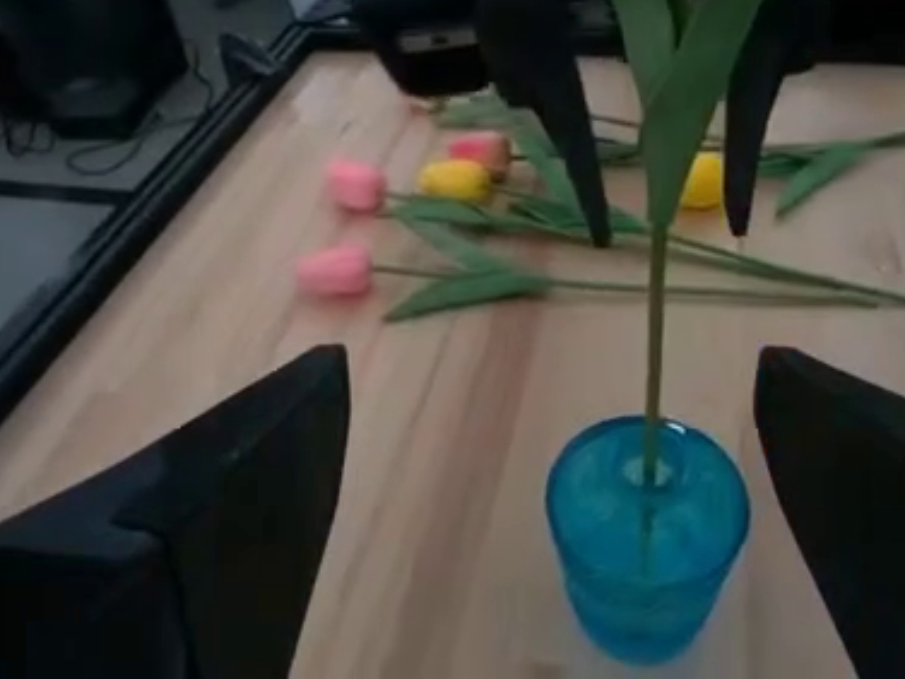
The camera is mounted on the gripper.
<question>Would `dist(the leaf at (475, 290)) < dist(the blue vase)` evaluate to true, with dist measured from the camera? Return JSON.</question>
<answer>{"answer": "no"}</answer>
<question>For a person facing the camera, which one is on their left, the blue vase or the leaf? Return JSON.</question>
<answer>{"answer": "the blue vase"}</answer>
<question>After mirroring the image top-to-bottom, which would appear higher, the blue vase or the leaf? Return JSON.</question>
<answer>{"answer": "the blue vase"}</answer>
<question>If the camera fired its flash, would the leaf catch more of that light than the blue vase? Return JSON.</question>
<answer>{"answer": "no"}</answer>
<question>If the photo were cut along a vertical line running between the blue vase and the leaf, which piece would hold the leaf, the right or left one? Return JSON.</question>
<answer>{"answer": "left"}</answer>
